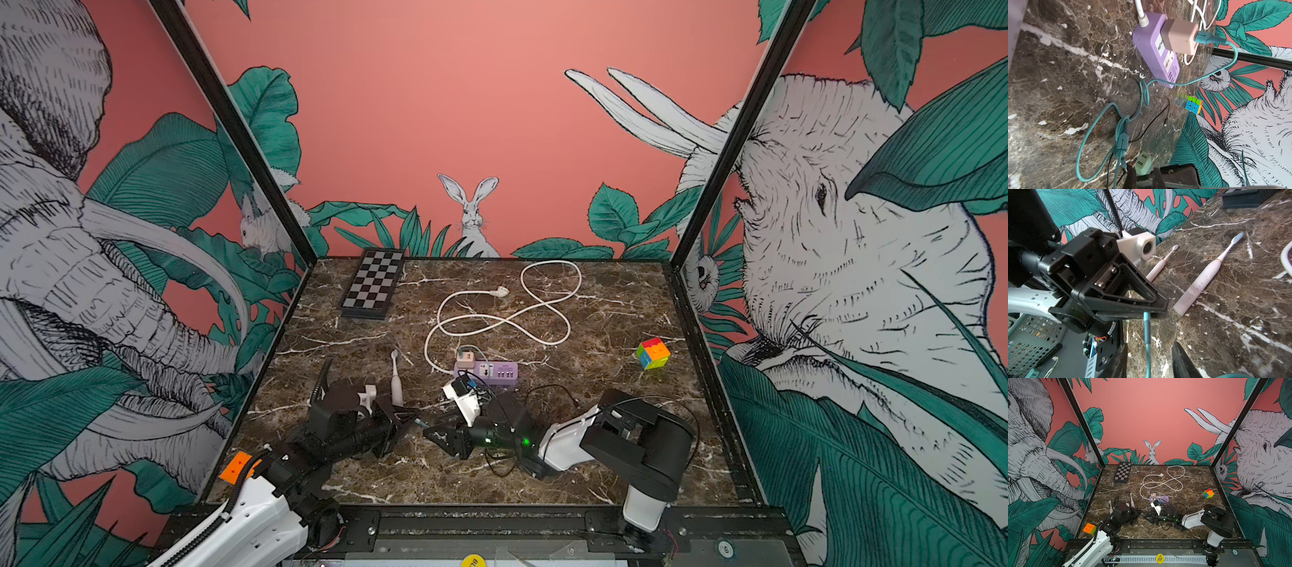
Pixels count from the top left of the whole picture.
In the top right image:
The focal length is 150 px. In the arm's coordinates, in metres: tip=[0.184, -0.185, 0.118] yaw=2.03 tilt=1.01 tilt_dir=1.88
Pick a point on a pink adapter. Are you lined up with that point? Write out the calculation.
Pink adapter: at (1180, 36)
Going straight down, the gripper lands at: (1050, 113)
Gap right in the image ≈ 0.153 m
Gap up in the image ≈ 0.040 m
Image right, in the arm's axes = (cos(yaw), sin(yaw)) = (cos(2.03), sin(2.03)) = (-0.443, 0.896)
Image up, in the arm's axes = (-sin(yaw), cos(yaw)) = (-0.896, -0.443)
Move = gap right × image right + gap up × image up = 0.153 × (-0.443, 0.896) + 0.040 × (-0.896, -0.443) = (-0.104, 0.119) m
Goal = tip + move = (0.184, -0.185) + (-0.104, 0.119) = (0.080, -0.066) m
Distance to move = √((-0.104)² + 0.119²) = 0.158 m
Lined up (within 0.02 m)? 0.158 ≥ 0.02, so no
